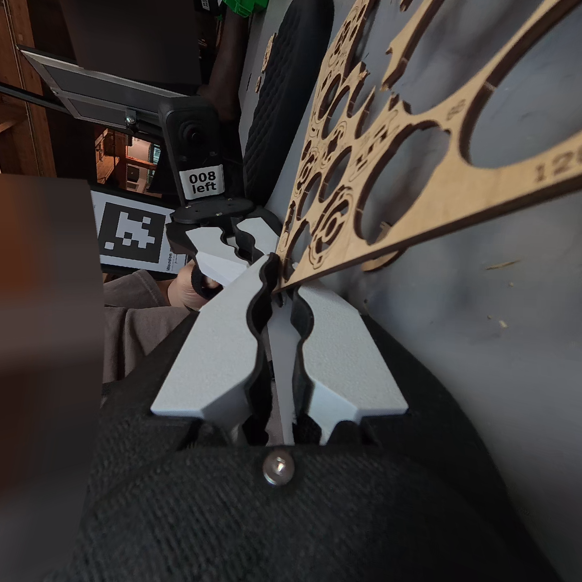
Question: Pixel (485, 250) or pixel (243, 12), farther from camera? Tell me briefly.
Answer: The farther one is pixel (243, 12).

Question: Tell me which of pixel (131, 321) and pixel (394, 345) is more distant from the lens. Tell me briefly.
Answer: I think pixel (131, 321).

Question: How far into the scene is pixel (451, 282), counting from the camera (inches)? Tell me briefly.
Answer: The depth is 3.2 inches.

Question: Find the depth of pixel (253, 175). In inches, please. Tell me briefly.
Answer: Roughly 10.8 inches.

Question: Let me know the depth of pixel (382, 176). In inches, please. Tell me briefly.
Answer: Close to 4.6 inches.

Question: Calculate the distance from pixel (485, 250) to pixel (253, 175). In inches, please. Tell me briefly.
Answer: I'd say 9.8 inches.

